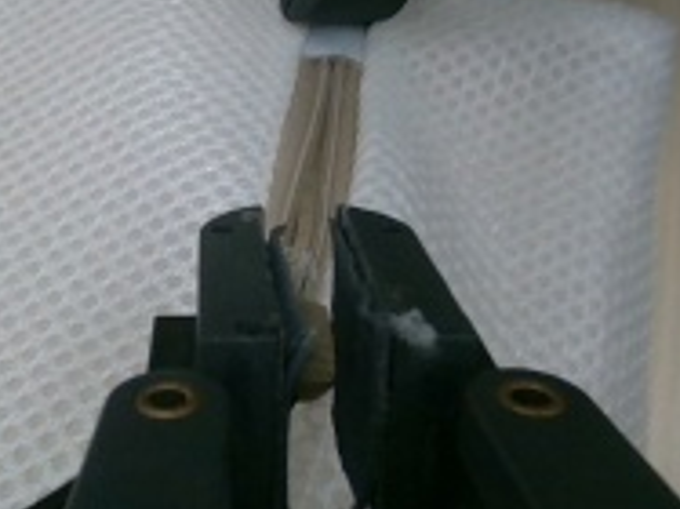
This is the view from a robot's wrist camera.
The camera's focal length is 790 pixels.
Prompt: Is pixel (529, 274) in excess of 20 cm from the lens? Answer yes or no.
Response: no

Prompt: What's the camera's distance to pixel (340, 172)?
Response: Roughly 15.5 cm from the viewpoint.

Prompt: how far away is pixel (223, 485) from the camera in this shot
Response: I'd say 6.0 cm.

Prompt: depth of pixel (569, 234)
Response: The depth is 15.7 cm.

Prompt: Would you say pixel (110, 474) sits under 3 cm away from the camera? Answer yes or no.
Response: no

